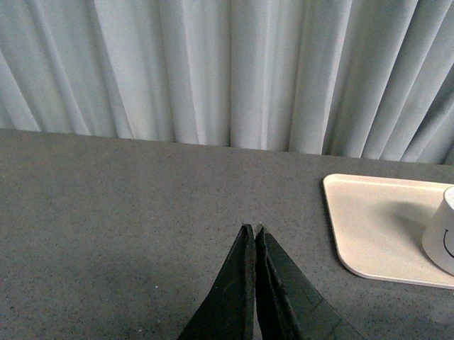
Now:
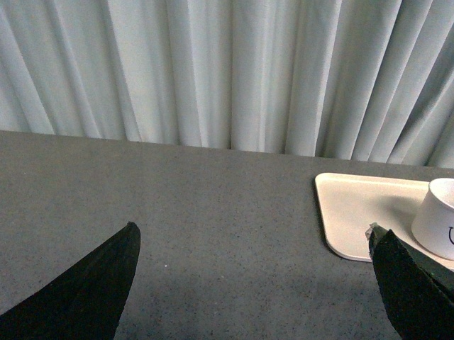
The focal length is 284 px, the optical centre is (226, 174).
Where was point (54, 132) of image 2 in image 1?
[39, 129]
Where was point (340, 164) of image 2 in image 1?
[349, 163]
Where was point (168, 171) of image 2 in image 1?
[162, 172]
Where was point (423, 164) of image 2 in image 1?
[441, 162]
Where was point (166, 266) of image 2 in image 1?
[157, 287]
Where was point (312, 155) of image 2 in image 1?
[319, 153]
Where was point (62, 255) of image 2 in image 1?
[38, 274]
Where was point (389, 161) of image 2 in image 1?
[403, 160]
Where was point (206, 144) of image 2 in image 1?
[204, 141]
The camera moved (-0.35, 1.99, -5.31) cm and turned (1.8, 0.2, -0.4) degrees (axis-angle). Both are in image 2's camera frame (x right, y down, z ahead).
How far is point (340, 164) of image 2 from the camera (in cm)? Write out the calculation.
Same point in image 1: (349, 163)
Lens distortion: small
Corrected for the turn = (349, 163) rotated by (-1.8, -0.2, 0.4) degrees = (348, 173)
Disparity in y = 173 − 164 = 9 px, too small to triangulate
Depth by eye ≈ 65.7 cm
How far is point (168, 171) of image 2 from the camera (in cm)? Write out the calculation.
Same point in image 1: (162, 172)
Lens distortion: small
Corrected for the turn = (162, 172) rotated by (-1.8, -0.2, 0.4) degrees = (161, 180)
Disparity in y = 180 − 171 = 9 px, too small to triangulate
Depth by eye ≈ 61.9 cm
